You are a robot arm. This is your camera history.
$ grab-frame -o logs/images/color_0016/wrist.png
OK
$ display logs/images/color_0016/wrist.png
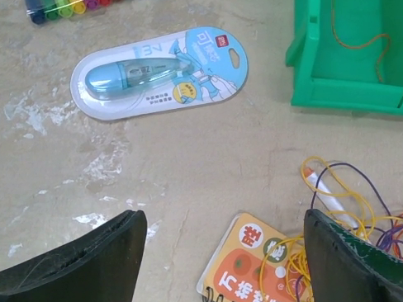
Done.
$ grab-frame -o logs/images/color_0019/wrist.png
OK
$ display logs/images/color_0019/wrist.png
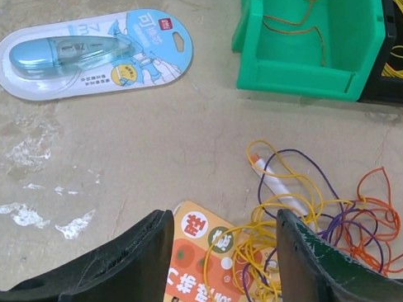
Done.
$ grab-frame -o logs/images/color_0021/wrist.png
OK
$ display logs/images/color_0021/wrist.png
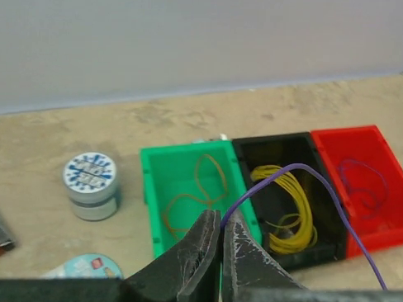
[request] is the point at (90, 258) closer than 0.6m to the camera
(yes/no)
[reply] yes
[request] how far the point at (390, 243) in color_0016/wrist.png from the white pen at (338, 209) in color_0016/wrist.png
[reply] In the real scene, the point at (390, 243) in color_0016/wrist.png and the white pen at (338, 209) in color_0016/wrist.png are separated by 0.059m, point to point.
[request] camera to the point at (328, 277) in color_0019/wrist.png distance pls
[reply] The image puts the point at (328, 277) in color_0019/wrist.png at a depth of 0.075m.
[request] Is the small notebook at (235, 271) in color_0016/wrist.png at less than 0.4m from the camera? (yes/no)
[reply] yes
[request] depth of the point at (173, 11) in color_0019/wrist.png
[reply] The estimated depth of the point at (173, 11) in color_0019/wrist.png from the camera is 0.358m.
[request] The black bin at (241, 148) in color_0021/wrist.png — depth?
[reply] The scene depth at the black bin at (241, 148) in color_0021/wrist.png is 0.484m.
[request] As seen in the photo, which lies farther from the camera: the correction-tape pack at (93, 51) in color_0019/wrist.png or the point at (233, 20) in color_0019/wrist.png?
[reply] Of the correction-tape pack at (93, 51) in color_0019/wrist.png and the point at (233, 20) in color_0019/wrist.png, the camera is farther from the point at (233, 20) in color_0019/wrist.png.
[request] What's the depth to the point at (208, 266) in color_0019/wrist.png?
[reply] The distance between the lens and the point at (208, 266) in color_0019/wrist.png is 0.287m.
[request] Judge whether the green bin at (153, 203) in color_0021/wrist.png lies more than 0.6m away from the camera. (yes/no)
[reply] no
